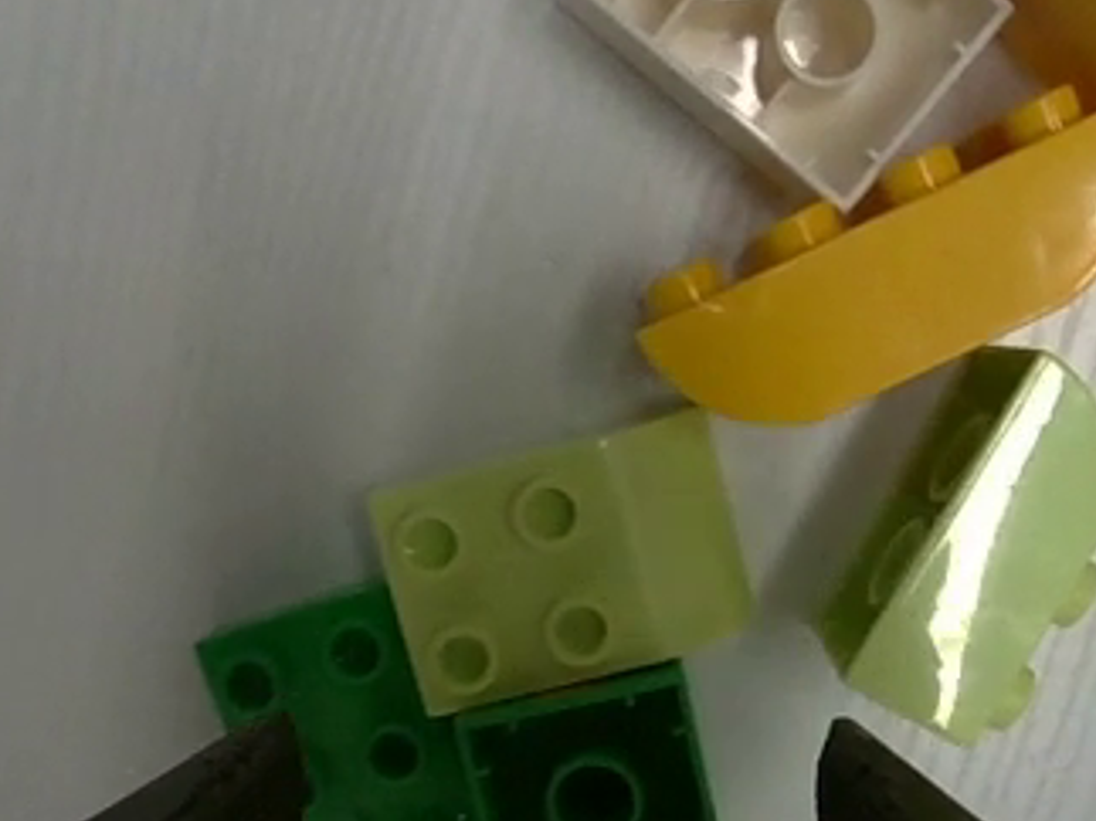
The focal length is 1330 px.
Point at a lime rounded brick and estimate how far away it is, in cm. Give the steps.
Position in the image: (972, 564)
Endpoints: (898, 710), (1085, 383)
Apparent span = √((1085 - 898)² + (710 - 383)²) = 377 px
Real span ≈ 4.6 cm
Depth = focal length · real span / apparent span = 1330 · 4.6 / 377 = 16.2 cm
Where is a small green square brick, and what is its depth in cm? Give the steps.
Position in the image: (575, 564)
Endpoints: (398, 608), (729, 522)
Apparent span = √((729 - 398)² + (608 - 522)²) = 342 px
Real span ≈ 4.7 cm
Depth = focal length · real span / apparent span = 1330 · 4.7 / 342 = 18.3 cm
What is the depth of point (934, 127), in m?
0.177
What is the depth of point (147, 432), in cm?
19.3
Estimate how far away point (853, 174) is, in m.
0.162
